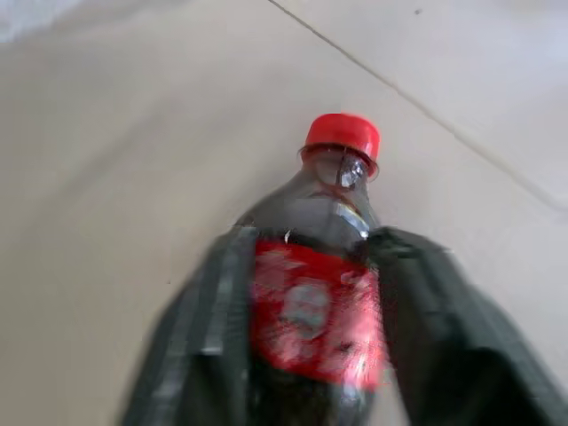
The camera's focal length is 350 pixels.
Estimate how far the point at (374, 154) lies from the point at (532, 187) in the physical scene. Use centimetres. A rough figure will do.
11 centimetres
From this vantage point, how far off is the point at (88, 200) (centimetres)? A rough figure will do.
14 centimetres
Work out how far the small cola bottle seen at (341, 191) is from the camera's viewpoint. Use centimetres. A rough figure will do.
11 centimetres
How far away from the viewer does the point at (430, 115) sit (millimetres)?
177 millimetres
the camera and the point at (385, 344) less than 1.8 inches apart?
nope
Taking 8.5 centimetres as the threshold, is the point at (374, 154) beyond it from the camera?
yep
